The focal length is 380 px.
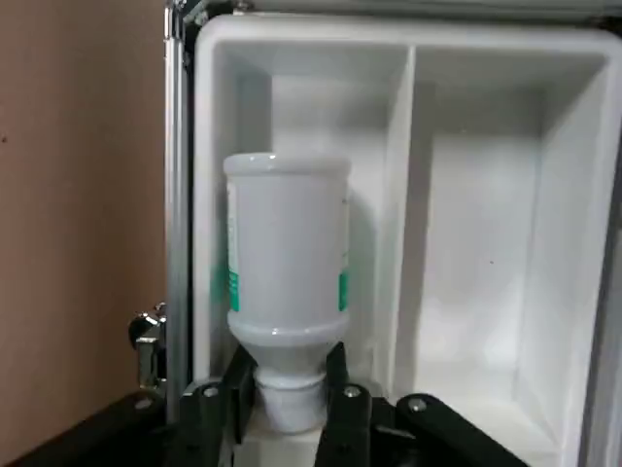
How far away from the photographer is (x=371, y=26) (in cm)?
12.1

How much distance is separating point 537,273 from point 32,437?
332 millimetres

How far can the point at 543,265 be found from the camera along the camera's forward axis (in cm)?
15.4

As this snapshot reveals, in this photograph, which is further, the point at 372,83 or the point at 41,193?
the point at 41,193

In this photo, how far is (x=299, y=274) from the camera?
12.0 cm

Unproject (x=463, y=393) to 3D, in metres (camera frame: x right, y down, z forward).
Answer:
(0.069, 0.071, 0.172)

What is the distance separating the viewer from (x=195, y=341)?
133 millimetres

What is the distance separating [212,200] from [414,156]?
0.282ft

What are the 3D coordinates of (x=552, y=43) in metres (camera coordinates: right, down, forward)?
(0.079, -0.064, 0.123)

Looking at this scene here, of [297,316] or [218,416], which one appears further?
[297,316]

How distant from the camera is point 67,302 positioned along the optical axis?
0.250 m

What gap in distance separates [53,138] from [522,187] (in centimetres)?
26.9

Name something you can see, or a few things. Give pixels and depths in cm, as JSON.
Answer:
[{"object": "hydrogen peroxide", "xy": [286, 253], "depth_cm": 11.9}]

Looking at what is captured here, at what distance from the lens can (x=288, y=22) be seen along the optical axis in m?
0.120

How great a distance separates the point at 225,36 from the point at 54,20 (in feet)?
0.600

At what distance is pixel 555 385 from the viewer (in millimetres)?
147

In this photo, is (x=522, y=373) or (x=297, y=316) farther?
(x=522, y=373)

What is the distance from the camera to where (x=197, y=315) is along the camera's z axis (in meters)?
0.132
